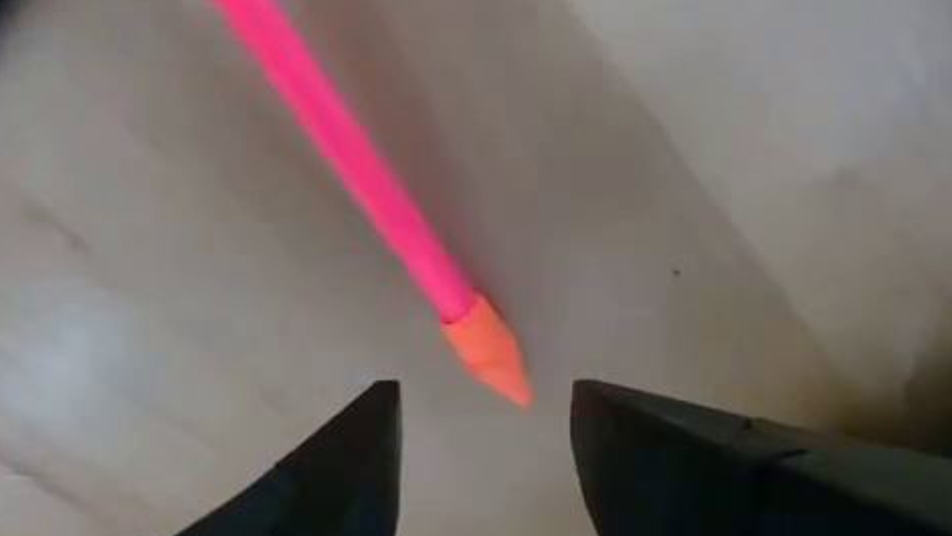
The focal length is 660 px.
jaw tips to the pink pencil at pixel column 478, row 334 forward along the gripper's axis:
1.8cm
